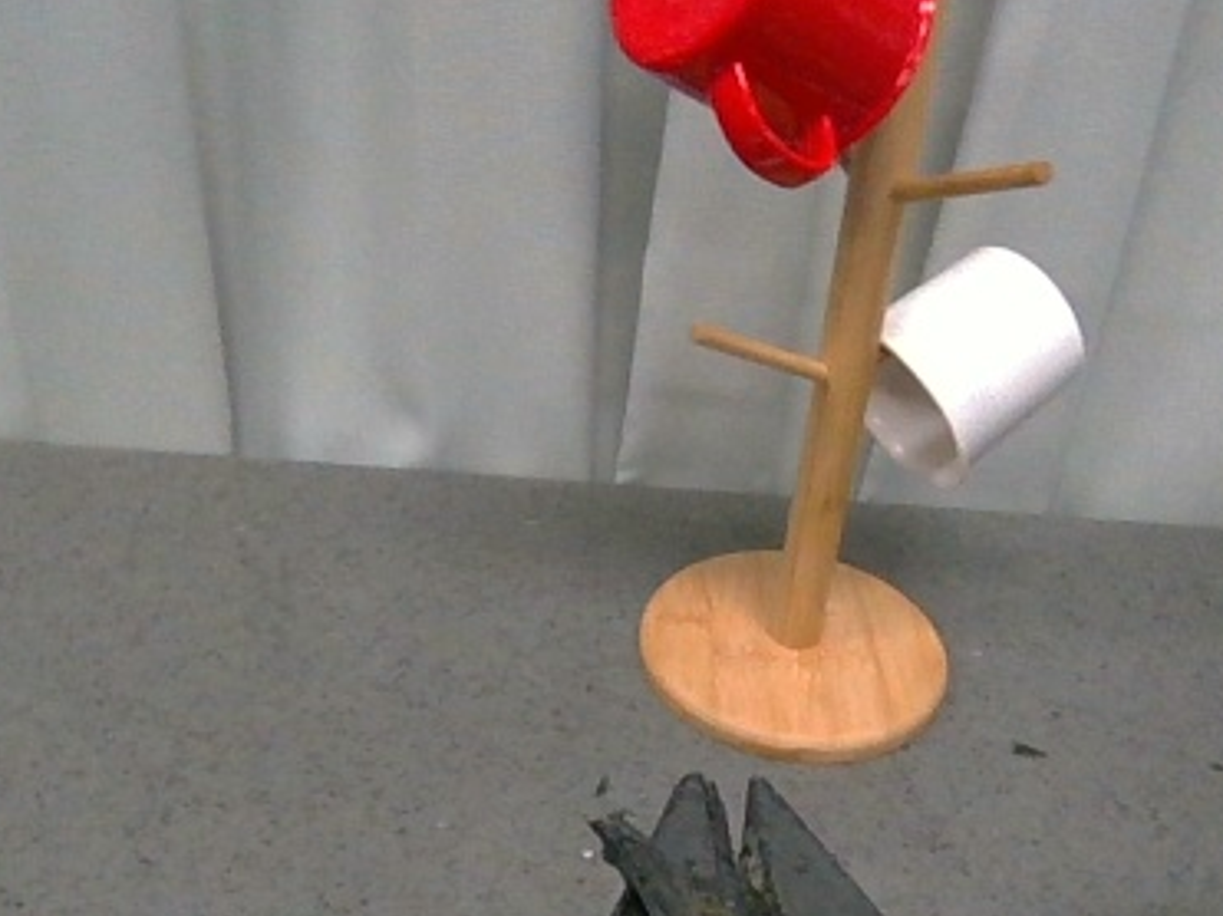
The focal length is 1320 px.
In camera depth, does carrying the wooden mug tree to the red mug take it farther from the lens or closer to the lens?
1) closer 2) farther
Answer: 1) closer
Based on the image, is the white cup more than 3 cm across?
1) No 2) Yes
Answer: 2) Yes
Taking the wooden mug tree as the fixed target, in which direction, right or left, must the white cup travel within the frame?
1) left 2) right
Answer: 1) left
